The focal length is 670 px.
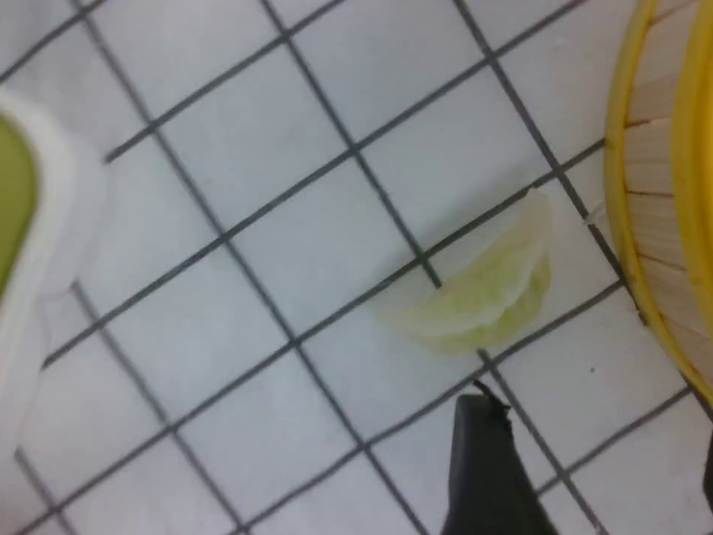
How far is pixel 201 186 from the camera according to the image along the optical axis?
0.222 m

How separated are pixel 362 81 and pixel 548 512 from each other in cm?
15.3

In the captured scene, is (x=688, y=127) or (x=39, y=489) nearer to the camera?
(x=688, y=127)

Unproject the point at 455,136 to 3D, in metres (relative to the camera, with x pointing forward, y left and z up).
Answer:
(0.216, -0.032, 0.042)

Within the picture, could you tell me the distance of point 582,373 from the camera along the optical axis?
8.58 inches

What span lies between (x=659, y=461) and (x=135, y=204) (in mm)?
190

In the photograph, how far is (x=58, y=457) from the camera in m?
0.229

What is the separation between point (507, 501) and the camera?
86mm

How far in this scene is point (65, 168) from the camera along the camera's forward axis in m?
0.185

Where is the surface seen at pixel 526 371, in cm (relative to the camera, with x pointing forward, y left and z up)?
(21.9, -5.5, -3.4)

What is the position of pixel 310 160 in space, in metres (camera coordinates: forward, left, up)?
(0.219, 0.015, 0.035)

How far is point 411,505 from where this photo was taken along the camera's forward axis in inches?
8.80

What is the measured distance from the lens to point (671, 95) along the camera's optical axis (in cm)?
17.4

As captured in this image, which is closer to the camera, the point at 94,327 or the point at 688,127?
the point at 688,127

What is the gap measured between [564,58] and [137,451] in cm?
19.0

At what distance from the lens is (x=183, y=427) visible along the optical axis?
0.227m

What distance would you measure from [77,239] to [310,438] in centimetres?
10.1

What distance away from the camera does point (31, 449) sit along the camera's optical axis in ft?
0.755

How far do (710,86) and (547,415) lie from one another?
0.372ft

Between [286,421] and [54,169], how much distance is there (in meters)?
0.106

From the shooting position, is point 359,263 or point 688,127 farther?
point 359,263
